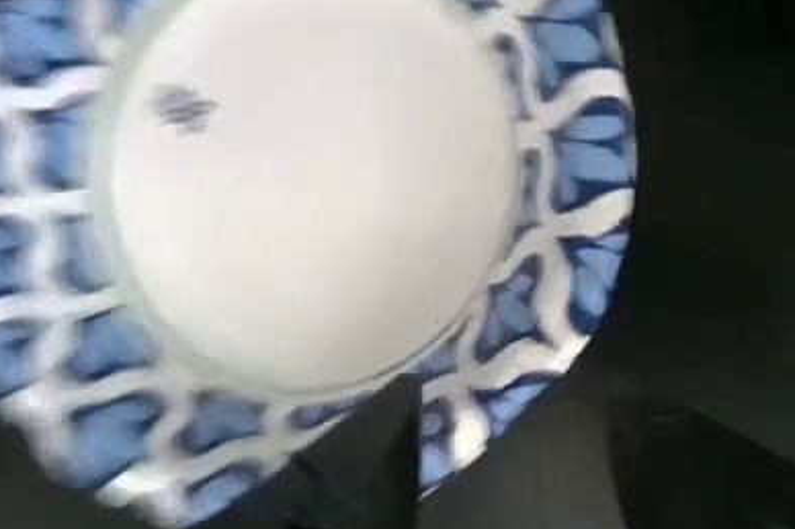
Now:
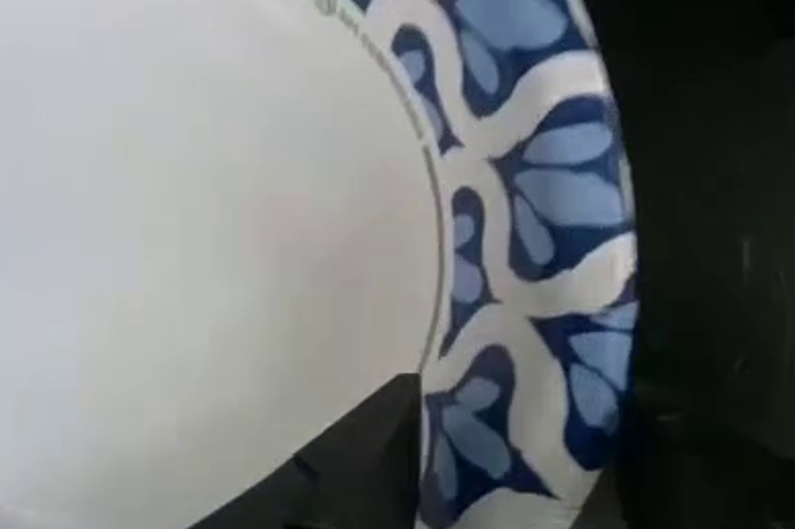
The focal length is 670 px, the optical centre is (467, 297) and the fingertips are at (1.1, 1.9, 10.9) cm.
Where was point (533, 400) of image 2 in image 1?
[551, 286]
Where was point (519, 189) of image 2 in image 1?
[561, 153]
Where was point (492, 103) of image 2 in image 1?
[552, 94]
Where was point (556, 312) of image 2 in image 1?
[571, 234]
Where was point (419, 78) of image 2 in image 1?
[509, 70]
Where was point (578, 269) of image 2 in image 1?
[589, 208]
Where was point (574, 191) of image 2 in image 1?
[594, 158]
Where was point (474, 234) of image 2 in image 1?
[534, 179]
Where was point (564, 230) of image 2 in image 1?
[584, 182]
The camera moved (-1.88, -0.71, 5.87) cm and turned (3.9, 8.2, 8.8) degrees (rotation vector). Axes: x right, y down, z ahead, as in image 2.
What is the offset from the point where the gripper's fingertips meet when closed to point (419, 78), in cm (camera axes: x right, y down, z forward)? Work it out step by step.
Same point in image 1: (509, 70)
Lens distortion: small
Corrected for the turn = (509, 70) rotated by (-3.9, -8.2, -8.8) degrees = (382, 122)
Disparity in y = 122 - 78 = 44 px
Pixels from centre = 122 - 297 = -175 px
Depth = (focal length * move down - pixels from centre * move ahead) / disparity = (670 * (-0.71) - (-175) * 5.87) / 44 = (-475.7 - (-1027.25)) / 44 = 551.55 / 44 = 12.5 cm
Right of the camera = (x - centre x) * depth / focal length = (419 - 467) * 12.5 / 670 = -0.9 cm
Down from the camera = (y - centre y) * depth / focal length = (78 - 297) * 12.5 / 670 = -4.1 cm
From the fingertips = (right, down, depth) - fingertips = (-0.9, -4.1, 12.5) - (1.1, 1.9, 10.9) = (-2.0, -6.0, 1.6) cm
Between the fingers? no
